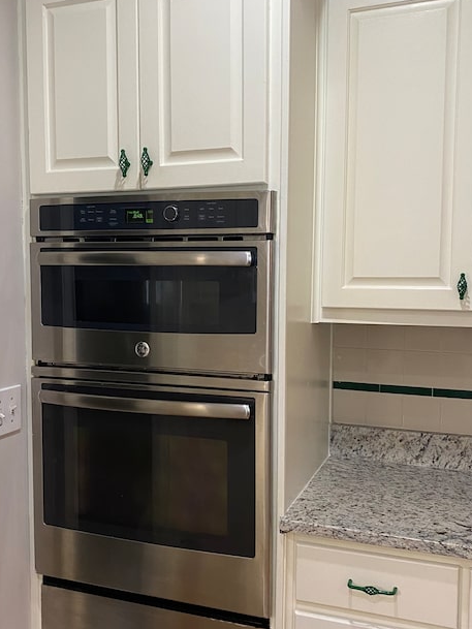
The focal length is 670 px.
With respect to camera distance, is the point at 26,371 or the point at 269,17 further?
the point at 26,371

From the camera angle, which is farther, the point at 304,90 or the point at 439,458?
the point at 439,458

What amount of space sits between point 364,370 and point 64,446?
0.97 m

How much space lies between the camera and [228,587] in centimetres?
169

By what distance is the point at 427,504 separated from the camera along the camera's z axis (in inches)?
70.3

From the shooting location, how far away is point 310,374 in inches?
76.4

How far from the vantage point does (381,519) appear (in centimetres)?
167

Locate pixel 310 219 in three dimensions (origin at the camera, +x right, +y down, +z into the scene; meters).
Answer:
(0.20, -0.26, 1.86)

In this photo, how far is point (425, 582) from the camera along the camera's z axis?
1.58 metres

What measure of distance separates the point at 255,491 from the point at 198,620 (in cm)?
39

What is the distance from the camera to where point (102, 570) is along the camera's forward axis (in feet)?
5.98

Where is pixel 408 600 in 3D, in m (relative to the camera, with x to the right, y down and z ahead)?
(0.40, 0.67, 1.59)

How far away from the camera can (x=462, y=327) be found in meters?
2.06

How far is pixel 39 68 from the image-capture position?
1.81 m

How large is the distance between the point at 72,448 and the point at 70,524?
0.22 metres

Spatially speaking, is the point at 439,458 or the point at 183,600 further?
the point at 439,458

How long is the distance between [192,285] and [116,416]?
0.42 meters

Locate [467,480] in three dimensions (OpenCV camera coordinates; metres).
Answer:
(0.68, 0.49, 2.00)

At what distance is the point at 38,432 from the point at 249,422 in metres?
0.64

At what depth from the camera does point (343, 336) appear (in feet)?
7.21

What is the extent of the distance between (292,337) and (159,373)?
355mm
